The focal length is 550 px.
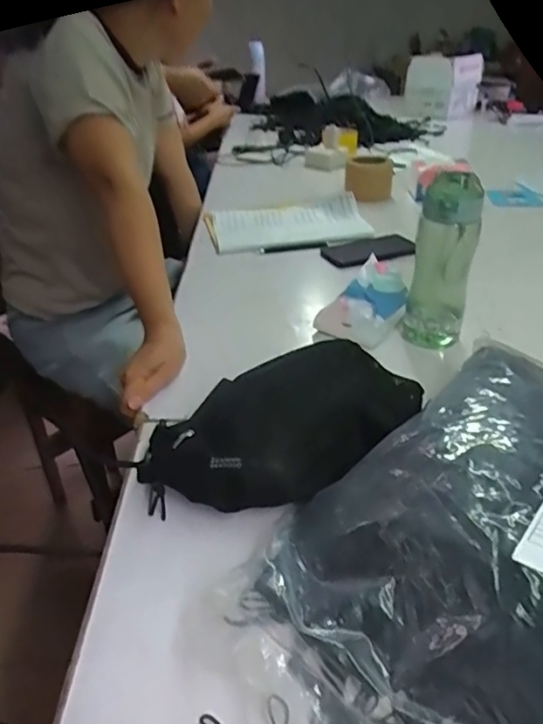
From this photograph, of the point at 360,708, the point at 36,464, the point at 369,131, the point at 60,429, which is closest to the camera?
the point at 360,708

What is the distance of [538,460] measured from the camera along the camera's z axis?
14.80 inches

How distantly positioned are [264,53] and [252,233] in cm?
153.5

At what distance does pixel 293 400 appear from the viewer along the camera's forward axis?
49.1 cm

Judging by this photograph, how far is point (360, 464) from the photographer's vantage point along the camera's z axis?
0.447 metres

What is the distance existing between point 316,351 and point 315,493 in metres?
0.146

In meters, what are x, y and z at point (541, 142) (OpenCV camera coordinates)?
(0.955, -0.776, 1.962)

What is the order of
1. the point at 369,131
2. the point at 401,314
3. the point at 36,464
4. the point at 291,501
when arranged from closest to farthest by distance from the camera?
1. the point at 291,501
2. the point at 401,314
3. the point at 36,464
4. the point at 369,131

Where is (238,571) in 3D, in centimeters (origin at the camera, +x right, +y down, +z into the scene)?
(-2.3, 14.7, 38.8)

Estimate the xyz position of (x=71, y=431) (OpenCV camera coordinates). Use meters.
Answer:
(-0.517, 0.179, 1.430)

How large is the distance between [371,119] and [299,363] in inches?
58.68

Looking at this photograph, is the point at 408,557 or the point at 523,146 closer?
the point at 408,557

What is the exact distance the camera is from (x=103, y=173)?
0.874m

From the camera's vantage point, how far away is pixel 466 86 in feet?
6.888

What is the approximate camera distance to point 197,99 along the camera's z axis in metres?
1.398

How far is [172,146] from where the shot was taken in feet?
3.528

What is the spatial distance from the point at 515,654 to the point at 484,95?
2.434 m

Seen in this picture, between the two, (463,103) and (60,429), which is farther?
(463,103)

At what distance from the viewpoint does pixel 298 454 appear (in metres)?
0.465

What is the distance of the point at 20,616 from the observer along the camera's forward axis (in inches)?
41.07

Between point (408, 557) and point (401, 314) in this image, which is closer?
point (408, 557)

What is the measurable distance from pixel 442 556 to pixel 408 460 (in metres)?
0.092

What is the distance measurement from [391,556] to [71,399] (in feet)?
3.939
